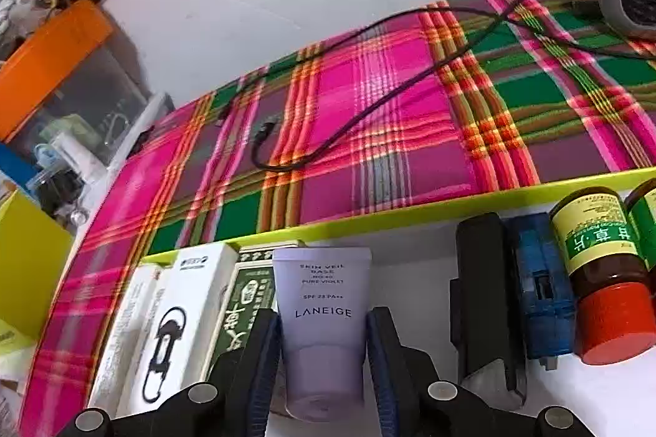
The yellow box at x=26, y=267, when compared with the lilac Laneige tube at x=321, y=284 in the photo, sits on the left.
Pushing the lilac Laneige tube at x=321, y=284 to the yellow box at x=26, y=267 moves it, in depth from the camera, farther
